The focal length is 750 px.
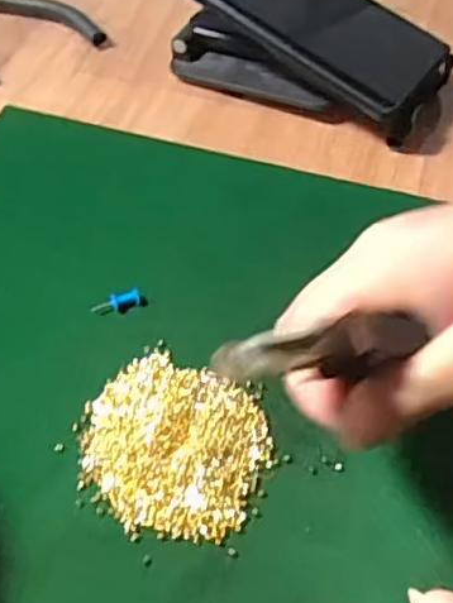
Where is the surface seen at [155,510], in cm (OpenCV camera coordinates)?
(-2.7, 7.8, 28.7)

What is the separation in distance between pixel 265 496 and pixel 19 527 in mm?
95

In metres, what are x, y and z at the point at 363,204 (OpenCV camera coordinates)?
(0.070, -0.050, 0.390)

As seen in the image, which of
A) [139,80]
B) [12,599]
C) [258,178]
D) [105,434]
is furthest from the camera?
[139,80]

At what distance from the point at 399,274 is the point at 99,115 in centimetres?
27.1

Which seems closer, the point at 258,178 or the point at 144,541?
the point at 144,541

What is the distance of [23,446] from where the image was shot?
307 mm

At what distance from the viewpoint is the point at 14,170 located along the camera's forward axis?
1.346 ft

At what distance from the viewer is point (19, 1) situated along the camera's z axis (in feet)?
1.622

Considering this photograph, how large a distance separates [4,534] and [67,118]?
24.2 centimetres

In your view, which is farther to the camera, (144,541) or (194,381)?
(194,381)

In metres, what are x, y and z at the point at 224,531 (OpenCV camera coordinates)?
(-0.001, 0.085, 0.285)

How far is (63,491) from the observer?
29.6 cm

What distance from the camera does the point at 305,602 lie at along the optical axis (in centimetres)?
27.0

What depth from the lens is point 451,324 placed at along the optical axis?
0.214 metres

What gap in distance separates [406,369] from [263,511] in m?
0.099

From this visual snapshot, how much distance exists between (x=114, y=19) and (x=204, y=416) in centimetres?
30.8

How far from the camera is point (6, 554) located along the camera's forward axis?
0.285 meters

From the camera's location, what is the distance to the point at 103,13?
0.501 metres

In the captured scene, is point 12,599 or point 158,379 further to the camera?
point 158,379

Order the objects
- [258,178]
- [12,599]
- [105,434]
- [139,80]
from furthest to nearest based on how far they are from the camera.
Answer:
[139,80] → [258,178] → [105,434] → [12,599]

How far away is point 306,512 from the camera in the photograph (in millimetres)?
291
